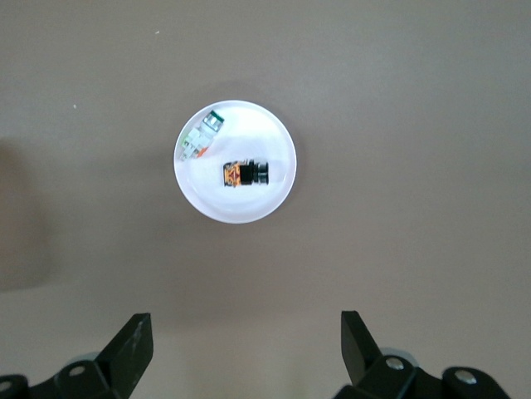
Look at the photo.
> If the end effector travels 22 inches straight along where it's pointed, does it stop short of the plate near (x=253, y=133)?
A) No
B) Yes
A
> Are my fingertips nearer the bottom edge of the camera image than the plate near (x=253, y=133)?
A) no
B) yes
B
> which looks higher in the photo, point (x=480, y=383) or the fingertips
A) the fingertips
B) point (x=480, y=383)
A
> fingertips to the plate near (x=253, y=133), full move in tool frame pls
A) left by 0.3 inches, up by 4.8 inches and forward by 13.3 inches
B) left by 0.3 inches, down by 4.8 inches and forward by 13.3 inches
A
